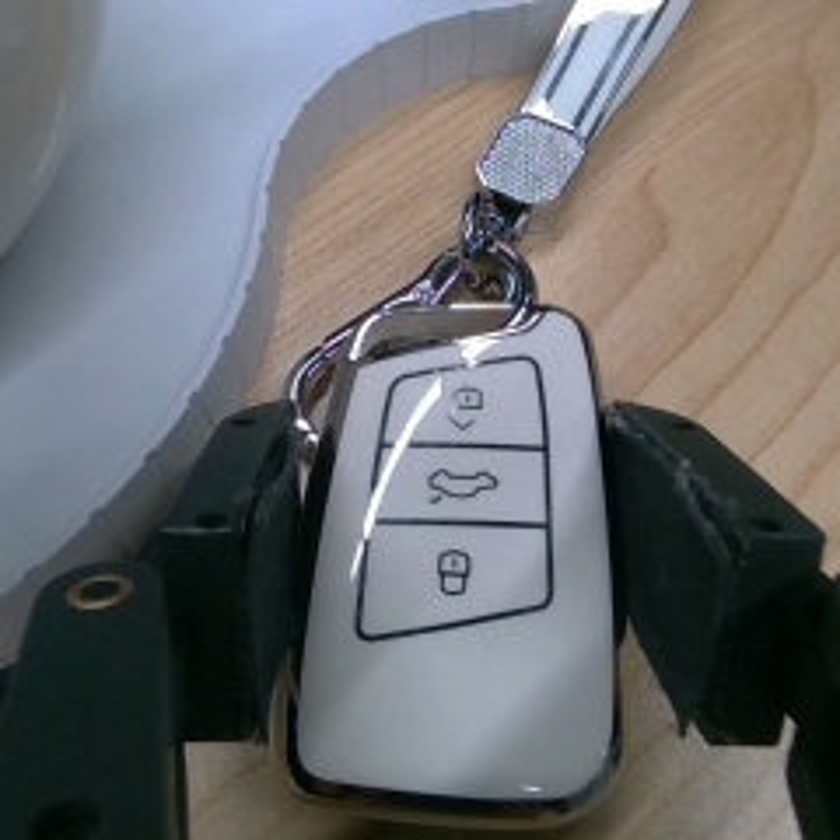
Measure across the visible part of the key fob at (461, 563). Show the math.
Real size ≈ 3.3 cm
Edge pixels: (306, 563), (607, 563)
Apparent size = 607 − 306 = 301 px
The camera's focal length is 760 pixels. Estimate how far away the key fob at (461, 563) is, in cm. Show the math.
Distance from the camera = focal length × real size / apparent size = 760 × 3.3 / 301 = 8.3 cm
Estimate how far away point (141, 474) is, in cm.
10.3
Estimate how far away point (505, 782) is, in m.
0.072
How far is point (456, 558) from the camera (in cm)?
8.4
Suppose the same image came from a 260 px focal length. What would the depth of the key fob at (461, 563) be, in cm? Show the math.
Distance from the camera = focal length × real size / apparent size = 260 × 3.3 / 301 = 2.9 cm
